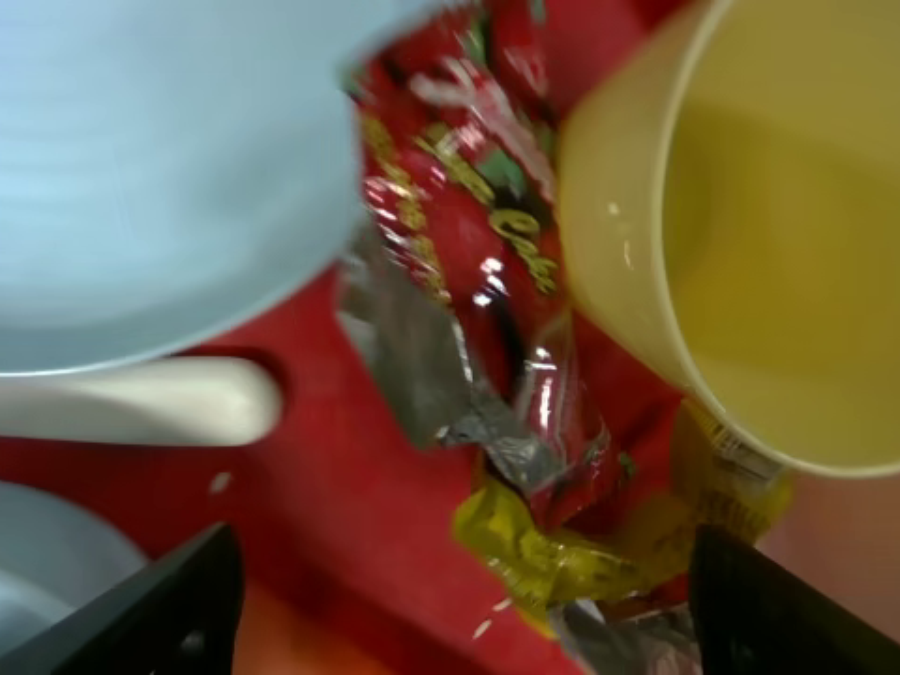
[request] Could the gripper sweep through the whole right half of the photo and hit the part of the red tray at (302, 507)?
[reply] No.
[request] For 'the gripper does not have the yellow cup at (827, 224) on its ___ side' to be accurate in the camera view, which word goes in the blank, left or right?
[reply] Left.
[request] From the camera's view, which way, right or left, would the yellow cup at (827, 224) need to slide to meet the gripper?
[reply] Left.
